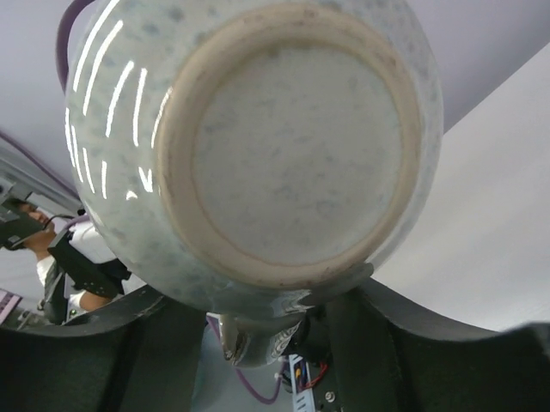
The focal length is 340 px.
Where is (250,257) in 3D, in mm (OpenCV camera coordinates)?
(-5, 10, 72)

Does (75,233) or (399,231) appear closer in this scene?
(399,231)

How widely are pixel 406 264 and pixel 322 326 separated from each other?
162mm

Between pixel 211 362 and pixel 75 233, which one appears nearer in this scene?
pixel 75 233

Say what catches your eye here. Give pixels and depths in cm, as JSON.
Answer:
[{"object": "handle", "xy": [249, 339], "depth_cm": 10.5}]

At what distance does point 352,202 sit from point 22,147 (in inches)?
31.08

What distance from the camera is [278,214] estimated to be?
0.070 m

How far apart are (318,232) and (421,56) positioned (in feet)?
0.154

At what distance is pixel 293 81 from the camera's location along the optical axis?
62 mm

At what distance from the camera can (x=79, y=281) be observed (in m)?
0.453

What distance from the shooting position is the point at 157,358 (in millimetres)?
80

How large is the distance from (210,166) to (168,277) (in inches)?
1.06

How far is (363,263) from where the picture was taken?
0.259ft

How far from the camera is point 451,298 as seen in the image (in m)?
0.430

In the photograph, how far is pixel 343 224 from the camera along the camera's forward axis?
76 millimetres

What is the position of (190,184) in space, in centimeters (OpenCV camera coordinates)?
(-1.6, -0.5, 6.3)

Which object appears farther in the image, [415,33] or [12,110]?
[12,110]

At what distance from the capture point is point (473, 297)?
1.339 feet
